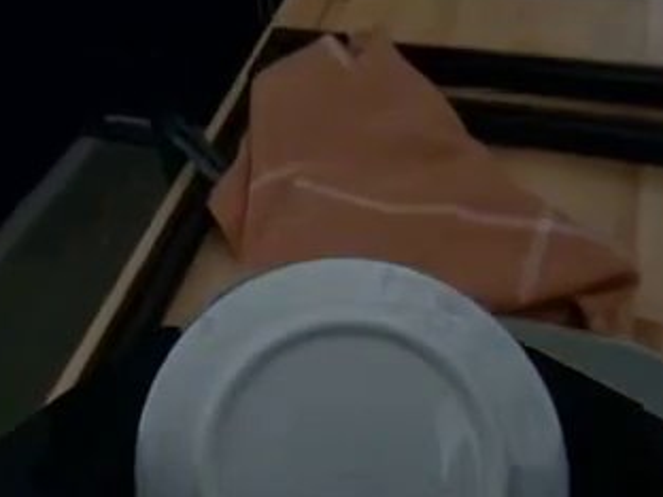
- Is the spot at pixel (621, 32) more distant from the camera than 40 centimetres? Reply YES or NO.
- YES
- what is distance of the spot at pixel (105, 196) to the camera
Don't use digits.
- One hundred sixty centimetres
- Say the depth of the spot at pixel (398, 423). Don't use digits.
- Seven centimetres
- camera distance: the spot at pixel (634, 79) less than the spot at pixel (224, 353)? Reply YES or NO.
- NO
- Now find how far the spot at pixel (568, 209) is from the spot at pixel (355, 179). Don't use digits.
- Thirteen centimetres
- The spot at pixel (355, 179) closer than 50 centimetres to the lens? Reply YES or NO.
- YES
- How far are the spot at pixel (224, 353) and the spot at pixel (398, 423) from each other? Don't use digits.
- Two centimetres
